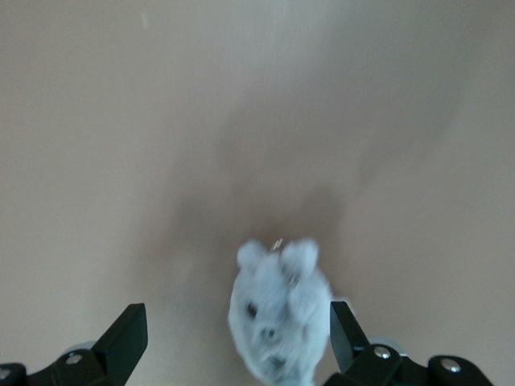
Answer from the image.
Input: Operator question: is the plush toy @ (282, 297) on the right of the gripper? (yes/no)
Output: yes
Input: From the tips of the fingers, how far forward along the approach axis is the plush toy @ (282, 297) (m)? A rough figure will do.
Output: 0.05 m
